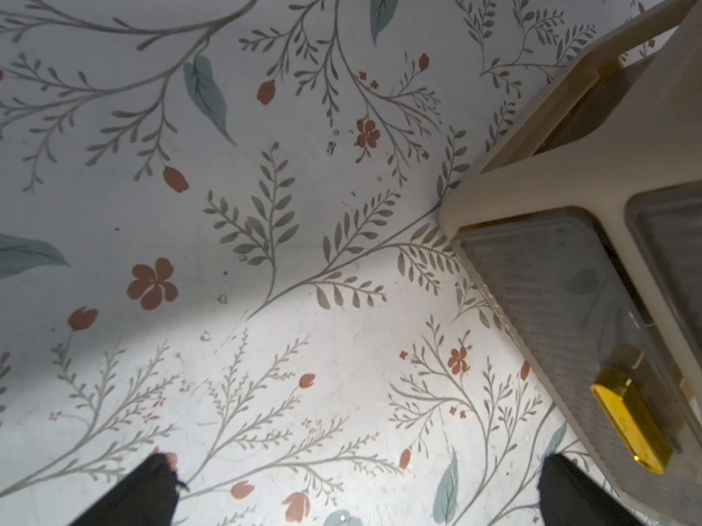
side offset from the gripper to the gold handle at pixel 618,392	10 cm to the right.
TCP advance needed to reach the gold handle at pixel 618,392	5 cm.
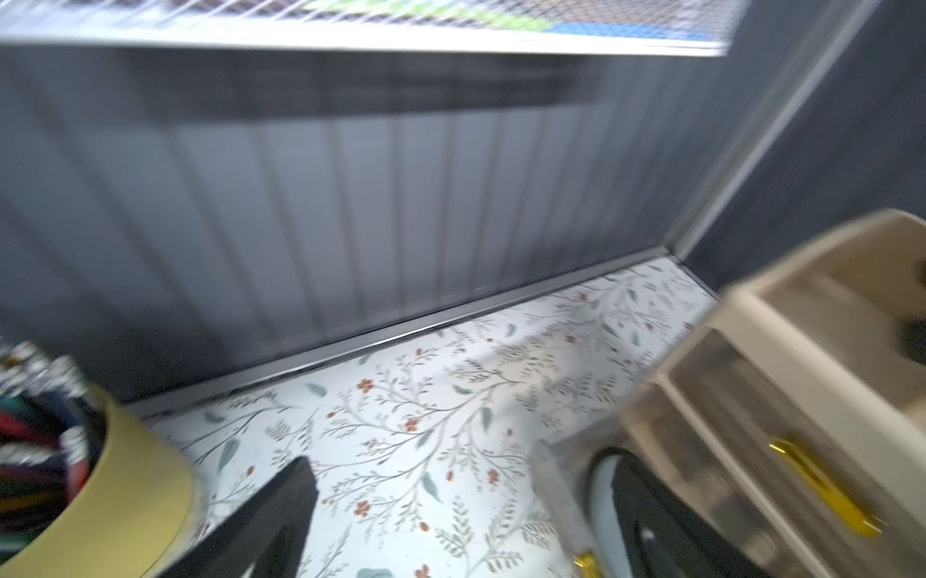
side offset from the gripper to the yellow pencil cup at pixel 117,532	22 cm to the left.
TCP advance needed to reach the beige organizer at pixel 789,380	8 cm.
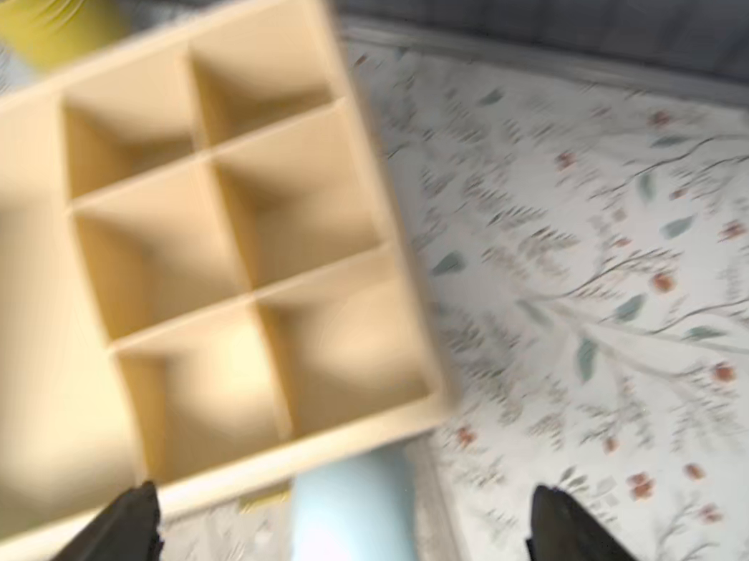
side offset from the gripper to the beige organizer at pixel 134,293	9 cm to the left.
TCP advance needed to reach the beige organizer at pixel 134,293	11 cm.
